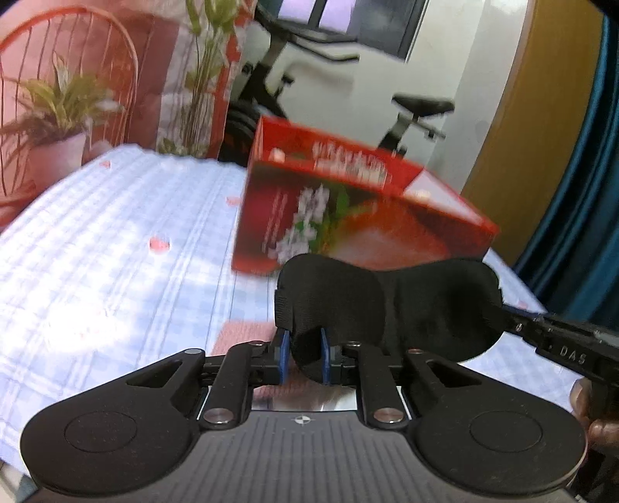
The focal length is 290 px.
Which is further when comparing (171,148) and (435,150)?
(435,150)

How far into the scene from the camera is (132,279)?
0.243 metres

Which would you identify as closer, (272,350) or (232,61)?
(272,350)

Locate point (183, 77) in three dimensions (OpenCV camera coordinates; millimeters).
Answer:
(-326, -502, 624)

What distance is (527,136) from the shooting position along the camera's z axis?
59.9 cm

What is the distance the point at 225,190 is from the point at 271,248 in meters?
0.219

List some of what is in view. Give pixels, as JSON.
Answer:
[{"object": "black eye mask", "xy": [387, 306]}]

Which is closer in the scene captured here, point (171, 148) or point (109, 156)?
point (109, 156)

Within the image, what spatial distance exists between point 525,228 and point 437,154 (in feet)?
1.953

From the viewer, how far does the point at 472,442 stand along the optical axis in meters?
0.044

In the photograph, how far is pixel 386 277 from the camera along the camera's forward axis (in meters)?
0.198

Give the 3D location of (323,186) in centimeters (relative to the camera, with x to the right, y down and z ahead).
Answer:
(1.8, -6.6, 24.8)

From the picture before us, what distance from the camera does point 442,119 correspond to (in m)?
1.142

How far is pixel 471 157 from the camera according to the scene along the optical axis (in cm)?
86.0

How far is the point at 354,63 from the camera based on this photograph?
3.599 feet

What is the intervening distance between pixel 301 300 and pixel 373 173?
380mm

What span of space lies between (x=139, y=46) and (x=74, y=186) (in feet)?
1.146

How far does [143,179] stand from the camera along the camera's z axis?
41.0 cm
